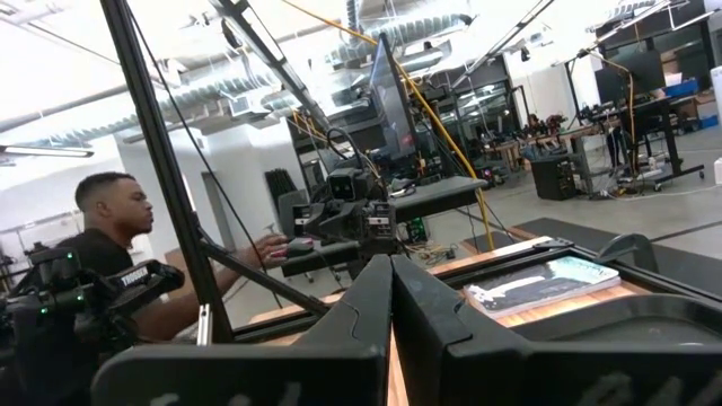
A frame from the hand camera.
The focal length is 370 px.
> Estimate the camera's range to pixel (x=670, y=210). Measure in metres. Format: JSON
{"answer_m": 3.21}
> Quick one: depth of pixel (x=580, y=210) (metres)? Format: JSON
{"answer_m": 3.96}
> Which is nearer to the camera, would you say: pixel (x=375, y=342) or pixel (x=650, y=121)? Format: JSON
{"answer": "pixel (x=375, y=342)"}
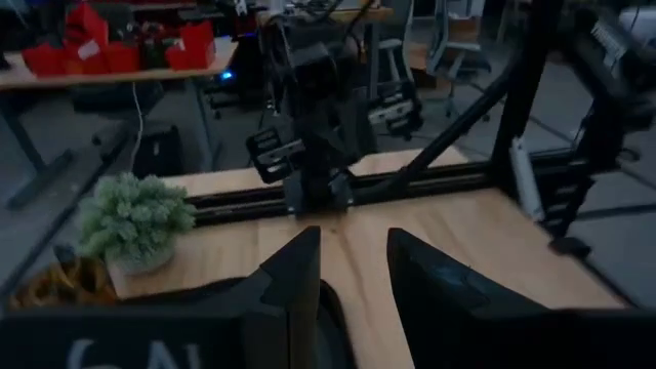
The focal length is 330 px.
> Estimate the camera's range to pixel (x=624, y=206). Measure in metres. Format: JSON
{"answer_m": 1.87}
> Quick one: depth of pixel (x=300, y=67) (metres)? Format: JSON
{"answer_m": 0.33}
> Which is nearer to the camera, would you say: pixel (x=437, y=42) or pixel (x=334, y=248)? Format: JSON
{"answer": "pixel (x=334, y=248)"}
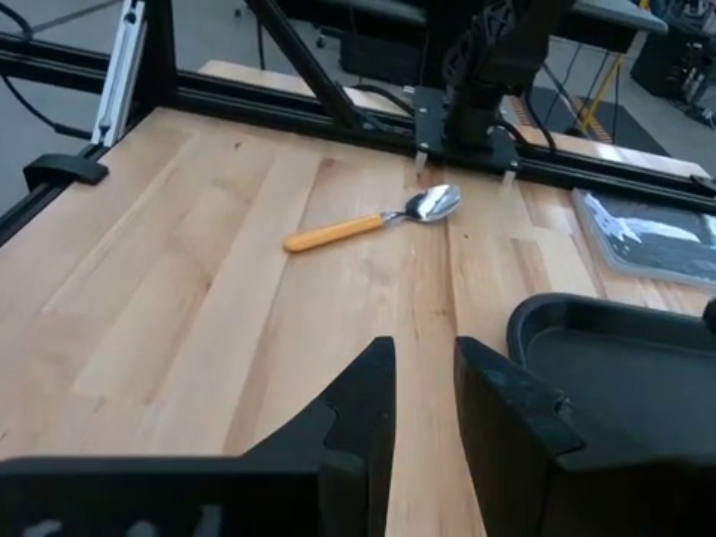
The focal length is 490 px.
> Estimate the camera's range to pixel (x=221, y=261). Measure in metres. Format: JSON
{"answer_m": 0.38}
> Quick one: depth of pixel (x=612, y=155) (metres)? Format: JSON
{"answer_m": 0.67}
> Which is nearer to the camera, would you say: pixel (x=143, y=400) or pixel (x=664, y=91)? Format: JSON
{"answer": "pixel (x=143, y=400)"}
